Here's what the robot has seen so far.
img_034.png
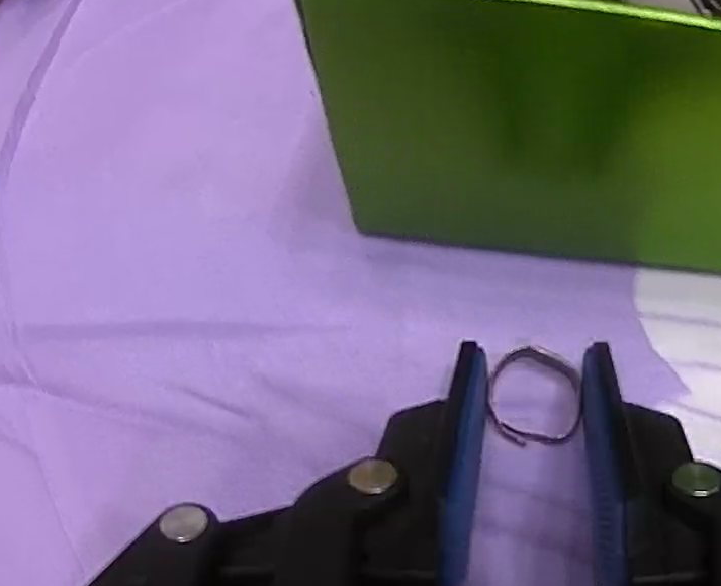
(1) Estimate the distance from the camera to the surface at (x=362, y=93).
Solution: 10.9 centimeters.
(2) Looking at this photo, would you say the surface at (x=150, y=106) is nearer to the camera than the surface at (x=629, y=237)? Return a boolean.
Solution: False
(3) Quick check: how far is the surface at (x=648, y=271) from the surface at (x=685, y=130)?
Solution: 5.0 centimeters.
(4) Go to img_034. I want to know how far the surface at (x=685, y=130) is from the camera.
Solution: 9.5 centimeters.
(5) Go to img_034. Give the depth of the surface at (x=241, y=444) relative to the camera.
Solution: 13.4 centimeters.
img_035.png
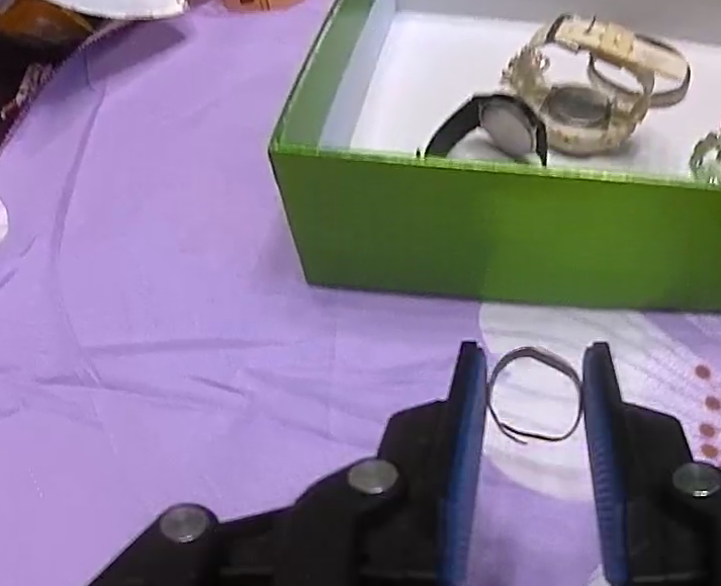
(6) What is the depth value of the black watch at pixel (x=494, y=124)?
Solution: 26.8 centimeters.
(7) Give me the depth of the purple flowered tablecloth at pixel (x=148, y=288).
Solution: 25.7 centimeters.
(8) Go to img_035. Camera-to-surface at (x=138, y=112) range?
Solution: 32.4 centimeters.
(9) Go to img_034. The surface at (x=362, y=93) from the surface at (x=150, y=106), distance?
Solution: 10.8 centimeters.
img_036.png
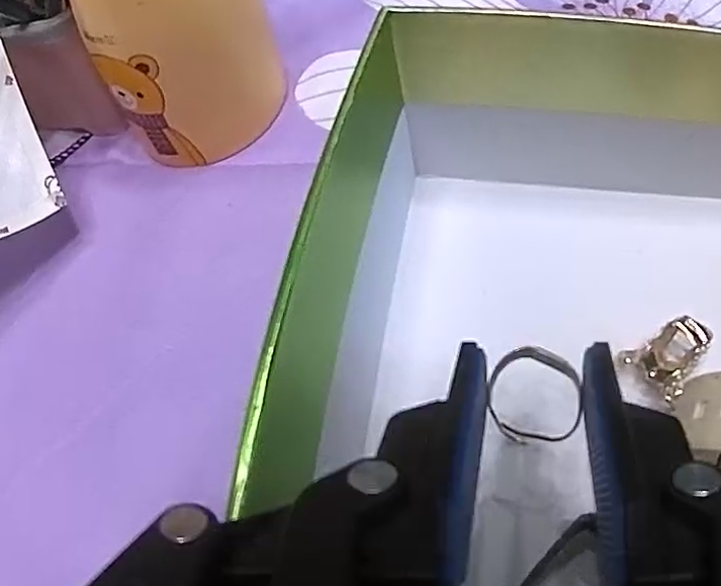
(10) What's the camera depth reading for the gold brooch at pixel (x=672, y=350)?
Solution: 15.2 centimeters.
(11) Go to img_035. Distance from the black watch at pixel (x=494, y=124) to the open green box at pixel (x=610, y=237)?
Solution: 9.7 centimeters.
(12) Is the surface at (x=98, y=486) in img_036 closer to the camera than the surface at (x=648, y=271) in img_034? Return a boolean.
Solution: False
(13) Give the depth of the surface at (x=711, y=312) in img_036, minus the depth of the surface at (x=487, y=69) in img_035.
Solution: -15.0 centimeters.
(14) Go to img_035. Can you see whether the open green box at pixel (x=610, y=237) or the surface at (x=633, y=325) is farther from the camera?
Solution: The surface at (x=633, y=325).
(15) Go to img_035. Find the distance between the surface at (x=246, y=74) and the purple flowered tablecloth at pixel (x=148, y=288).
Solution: 14.5 centimeters.
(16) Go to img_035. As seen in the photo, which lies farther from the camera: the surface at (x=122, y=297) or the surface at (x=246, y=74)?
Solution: The surface at (x=246, y=74).
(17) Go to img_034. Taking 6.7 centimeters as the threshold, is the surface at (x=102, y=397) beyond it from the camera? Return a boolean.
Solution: True
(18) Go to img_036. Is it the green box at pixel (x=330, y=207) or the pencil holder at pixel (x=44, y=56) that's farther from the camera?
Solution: The pencil holder.
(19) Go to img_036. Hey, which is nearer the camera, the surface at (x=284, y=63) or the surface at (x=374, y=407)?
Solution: The surface at (x=374, y=407).
